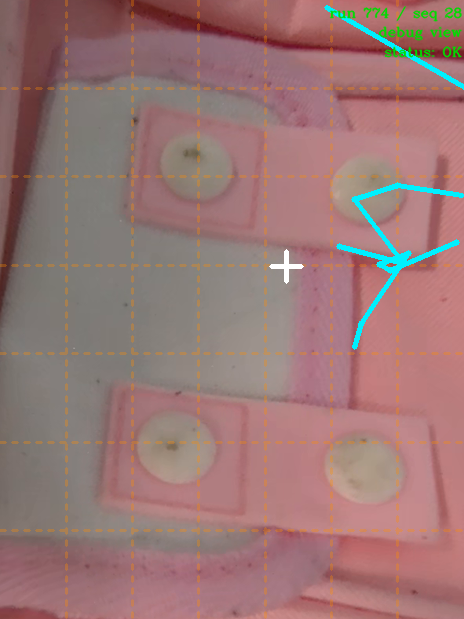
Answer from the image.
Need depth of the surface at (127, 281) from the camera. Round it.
0.10 m

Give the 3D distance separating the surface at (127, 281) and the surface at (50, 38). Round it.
0.06 m

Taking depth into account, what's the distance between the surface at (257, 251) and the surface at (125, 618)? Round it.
0.07 m

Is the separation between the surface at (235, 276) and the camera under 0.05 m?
no

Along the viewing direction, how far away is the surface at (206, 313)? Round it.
0.10 m

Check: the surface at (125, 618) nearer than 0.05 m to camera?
no

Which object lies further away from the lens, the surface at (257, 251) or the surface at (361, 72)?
the surface at (361, 72)

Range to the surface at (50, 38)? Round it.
0.13 m

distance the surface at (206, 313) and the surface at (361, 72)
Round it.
0.06 m

